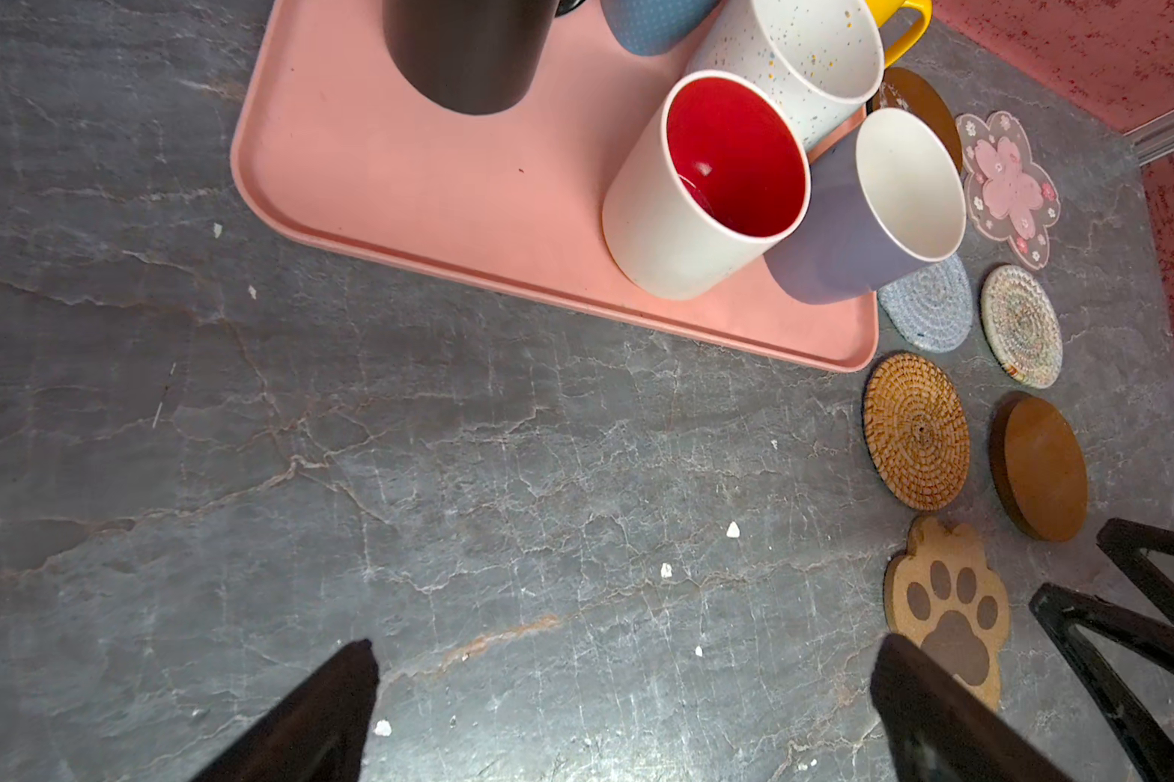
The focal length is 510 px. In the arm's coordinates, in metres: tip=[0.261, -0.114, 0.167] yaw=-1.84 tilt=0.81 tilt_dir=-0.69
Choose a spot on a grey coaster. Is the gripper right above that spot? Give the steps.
Grey coaster: pixel (927, 301)
Going straight down, the gripper lands at: (483, 580)
Gap right in the image ≈ 0.330 m
Gap up in the image ≈ 0.180 m
Image right, in the arm's axes = (cos(yaw), sin(yaw)) = (cos(-1.84), sin(-1.84)) = (-0.266, -0.964)
Image up, in the arm's axes = (-sin(yaw), cos(yaw)) = (0.964, -0.266)
Move = gap right × image right + gap up × image up = 0.330 × (-0.266, -0.964) + 0.180 × (0.964, -0.266) = (0.086, -0.366) m
Goal = tip + move = (0.261, -0.114) + (0.086, -0.366) = (0.347, -0.480) m
Length of the move = √(0.086² + (-0.366)²) = 0.376 m
Lined up (within 0.02 m)? 0.376 ≥ 0.02, so no
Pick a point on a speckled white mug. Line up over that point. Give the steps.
Speckled white mug: pixel (792, 37)
Going straight down, the gripper lands at: (483, 580)
Gap right in the image ≈ 0.157 m
Gap up in the image ≈ 0.295 m
Image right, in the arm's axes = (cos(yaw), sin(yaw)) = (cos(-1.84), sin(-1.84)) = (-0.266, -0.964)
Image up, in the arm's axes = (-sin(yaw), cos(yaw)) = (0.964, -0.266)
Move = gap right × image right + gap up × image up = 0.157 × (-0.266, -0.964) + 0.295 × (0.964, -0.266) = (0.243, -0.230) m
Goal = tip + move = (0.261, -0.114) + (0.243, -0.230) = (0.504, -0.344) m
Length of the move = √(0.243² + (-0.230)²) = 0.335 m
Lined up already (within 0.02 m)? 0.335 ≥ 0.02, so no
